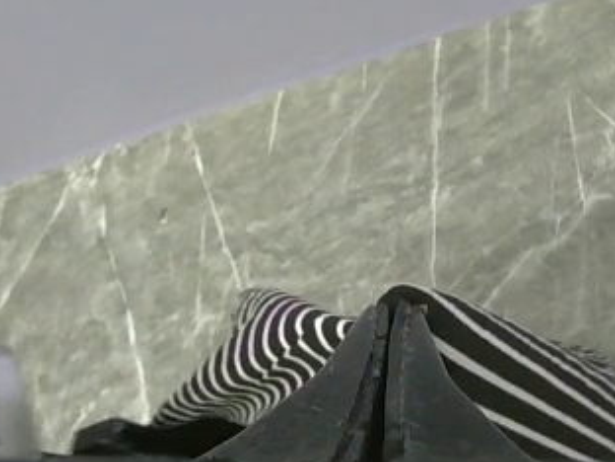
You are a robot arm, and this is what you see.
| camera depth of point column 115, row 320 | 26.6 in |
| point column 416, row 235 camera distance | 24.1 in |
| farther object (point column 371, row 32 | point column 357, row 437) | Point column 371, row 32 |
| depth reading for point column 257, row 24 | 25.5 in |
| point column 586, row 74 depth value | 24.3 in |
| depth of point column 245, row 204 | 26.7 in |
